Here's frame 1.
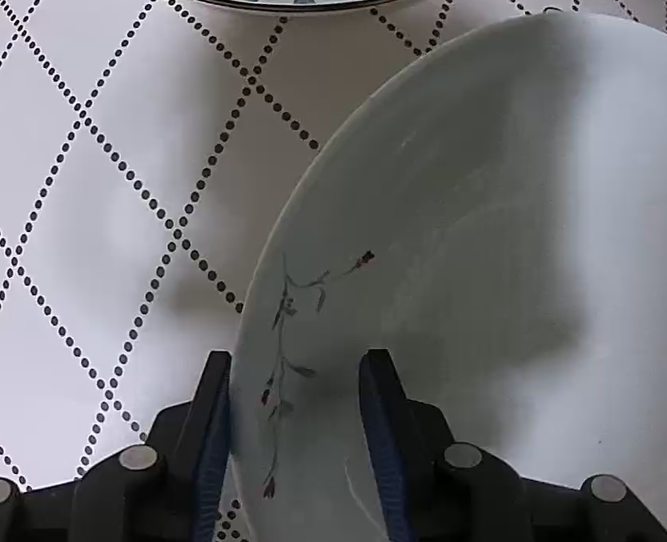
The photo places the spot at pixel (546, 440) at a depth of 0.167 meters.
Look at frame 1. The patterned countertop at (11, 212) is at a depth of 0.183 meters.
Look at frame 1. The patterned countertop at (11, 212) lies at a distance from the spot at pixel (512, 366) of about 0.217 meters.
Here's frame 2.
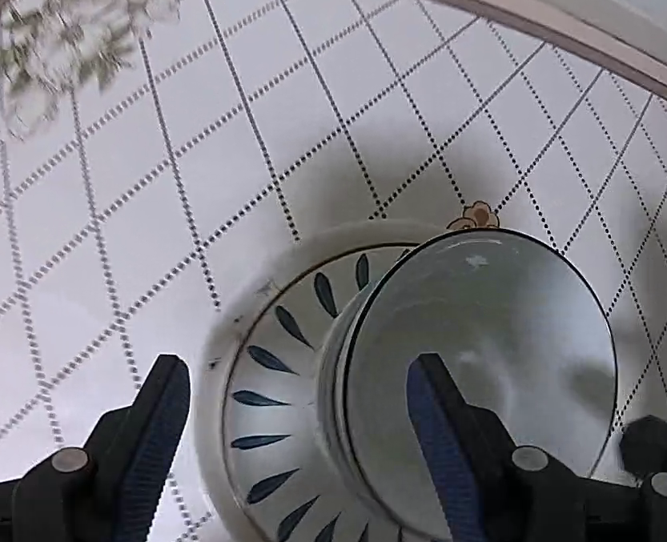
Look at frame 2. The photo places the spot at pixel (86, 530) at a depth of 0.066 meters.
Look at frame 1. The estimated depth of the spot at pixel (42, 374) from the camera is 0.179 meters.
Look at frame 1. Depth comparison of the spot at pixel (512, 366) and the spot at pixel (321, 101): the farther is the spot at pixel (321, 101).
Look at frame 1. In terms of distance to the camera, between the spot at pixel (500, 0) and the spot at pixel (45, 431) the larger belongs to the spot at pixel (500, 0).
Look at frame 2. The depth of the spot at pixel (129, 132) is 0.321 meters.
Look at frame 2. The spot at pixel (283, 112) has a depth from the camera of 0.345 meters.
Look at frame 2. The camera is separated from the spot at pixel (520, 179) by 0.364 meters.
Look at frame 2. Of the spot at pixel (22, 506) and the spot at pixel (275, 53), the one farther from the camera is the spot at pixel (275, 53).
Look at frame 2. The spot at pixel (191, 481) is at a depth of 0.271 meters.
